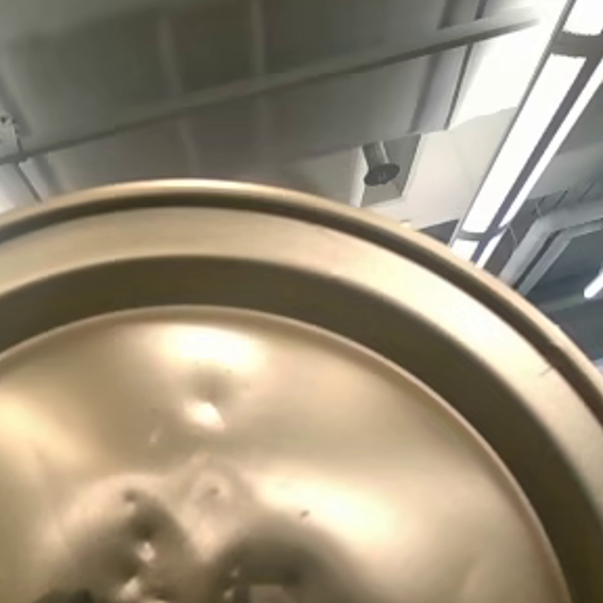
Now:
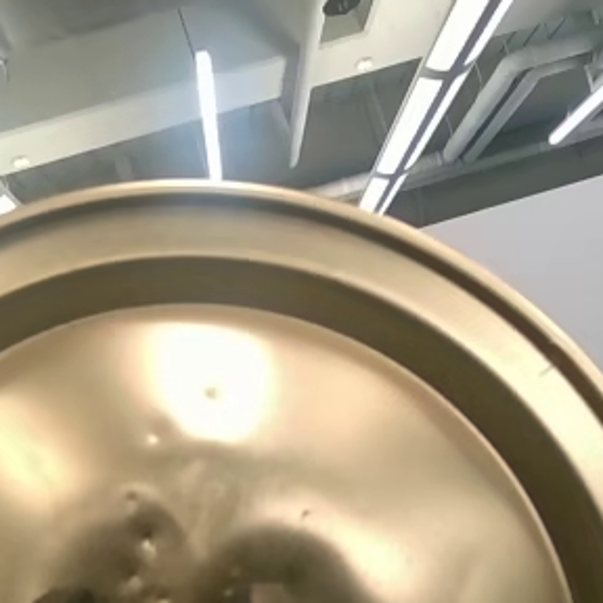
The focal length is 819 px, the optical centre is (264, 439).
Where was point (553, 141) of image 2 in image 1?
[588, 294]
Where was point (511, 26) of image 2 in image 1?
[543, 190]
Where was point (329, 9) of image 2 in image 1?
[369, 179]
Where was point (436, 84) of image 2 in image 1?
[472, 245]
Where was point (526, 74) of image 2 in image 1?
[559, 234]
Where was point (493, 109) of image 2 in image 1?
[527, 266]
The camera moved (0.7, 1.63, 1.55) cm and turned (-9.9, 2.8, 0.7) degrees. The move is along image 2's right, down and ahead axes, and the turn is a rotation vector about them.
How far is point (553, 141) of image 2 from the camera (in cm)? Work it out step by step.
In image 1: (588, 294)
Lens distortion: small
With the camera's turn undone = (588, 294) rotated by (9.9, -2.8, -0.7) degrees = (554, 142)
Parallax in x = 554 − 553 = 1 px, too small to triangulate
Estimated depth ≈ 497.4 cm
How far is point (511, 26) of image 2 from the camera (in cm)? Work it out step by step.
In image 1: (543, 190)
Lens distortion: too large to triangulate
Estimated depth ≈ 413.2 cm
